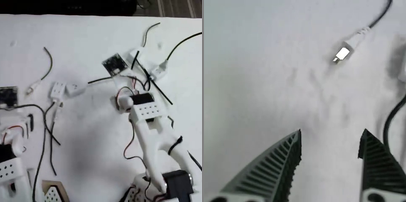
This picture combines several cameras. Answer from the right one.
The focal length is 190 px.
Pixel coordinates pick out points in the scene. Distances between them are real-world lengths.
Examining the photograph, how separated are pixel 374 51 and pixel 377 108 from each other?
2.07 inches

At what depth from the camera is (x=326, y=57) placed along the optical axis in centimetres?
17.8

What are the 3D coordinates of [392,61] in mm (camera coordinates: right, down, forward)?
(77, -35, 168)

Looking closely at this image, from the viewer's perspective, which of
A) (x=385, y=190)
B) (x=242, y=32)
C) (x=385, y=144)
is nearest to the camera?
(x=385, y=190)

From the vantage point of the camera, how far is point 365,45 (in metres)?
0.17

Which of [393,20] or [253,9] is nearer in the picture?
[393,20]

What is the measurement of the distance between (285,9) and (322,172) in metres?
0.16

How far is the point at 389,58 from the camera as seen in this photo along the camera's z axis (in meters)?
0.17

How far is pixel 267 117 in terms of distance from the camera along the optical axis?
0.17 m

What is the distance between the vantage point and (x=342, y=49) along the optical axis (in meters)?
0.16

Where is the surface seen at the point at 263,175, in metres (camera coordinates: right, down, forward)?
(-0.019, 0.033, 0.088)

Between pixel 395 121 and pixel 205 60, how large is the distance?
7.37 inches

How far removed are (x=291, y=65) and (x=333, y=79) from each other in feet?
0.14

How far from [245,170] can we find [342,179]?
0.09 metres

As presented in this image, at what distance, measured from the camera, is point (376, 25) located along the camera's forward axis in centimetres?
17.8

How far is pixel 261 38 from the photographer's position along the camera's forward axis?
19.2 cm

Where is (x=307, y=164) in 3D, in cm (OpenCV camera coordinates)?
(0.2, 5.2, 15.8)

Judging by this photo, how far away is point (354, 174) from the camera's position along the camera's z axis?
151 mm

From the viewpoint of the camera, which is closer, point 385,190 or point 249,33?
point 385,190

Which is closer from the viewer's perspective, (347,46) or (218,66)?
(347,46)

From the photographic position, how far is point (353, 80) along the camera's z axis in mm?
169

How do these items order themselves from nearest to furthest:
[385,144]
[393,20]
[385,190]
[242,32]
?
[385,190] < [385,144] < [393,20] < [242,32]
